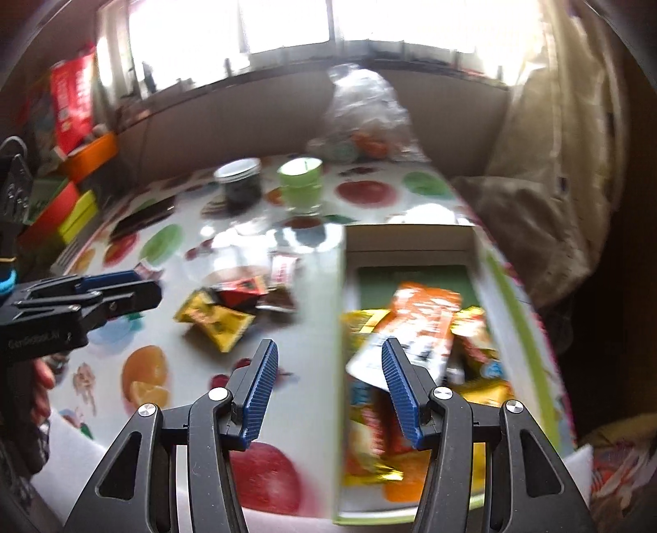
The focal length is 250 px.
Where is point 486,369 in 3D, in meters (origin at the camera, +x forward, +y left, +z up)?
(0.142, -0.110, -0.063)

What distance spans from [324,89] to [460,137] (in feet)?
1.184

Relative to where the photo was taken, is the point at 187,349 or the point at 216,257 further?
the point at 216,257

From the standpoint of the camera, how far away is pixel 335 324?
0.212 meters

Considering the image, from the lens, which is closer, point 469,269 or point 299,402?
point 299,402

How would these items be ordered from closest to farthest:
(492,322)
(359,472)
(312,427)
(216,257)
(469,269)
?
(359,472) → (312,427) → (492,322) → (469,269) → (216,257)

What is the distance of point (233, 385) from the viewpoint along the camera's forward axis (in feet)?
0.271

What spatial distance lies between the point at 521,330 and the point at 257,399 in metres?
0.193

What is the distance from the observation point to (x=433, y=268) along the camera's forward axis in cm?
24.1

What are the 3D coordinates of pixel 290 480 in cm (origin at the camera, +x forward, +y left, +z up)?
(12.7, 2.5, -13.4)

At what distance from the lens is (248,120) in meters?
0.505

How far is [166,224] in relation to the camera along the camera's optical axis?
0.370 metres

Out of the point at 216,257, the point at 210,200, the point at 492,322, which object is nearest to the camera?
the point at 492,322

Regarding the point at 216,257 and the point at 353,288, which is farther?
the point at 216,257

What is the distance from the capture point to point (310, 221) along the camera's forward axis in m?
0.323

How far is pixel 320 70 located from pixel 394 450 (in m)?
0.658

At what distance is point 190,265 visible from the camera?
285 millimetres

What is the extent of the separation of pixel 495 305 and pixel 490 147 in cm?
56.6

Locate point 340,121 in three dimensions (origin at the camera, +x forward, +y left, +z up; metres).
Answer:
(0.406, -0.024, 0.294)

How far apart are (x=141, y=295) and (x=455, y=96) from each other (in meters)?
0.701

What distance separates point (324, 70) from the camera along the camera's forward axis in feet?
1.408

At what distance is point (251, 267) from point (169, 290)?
10.6 centimetres

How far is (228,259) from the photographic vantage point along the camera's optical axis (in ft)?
0.934
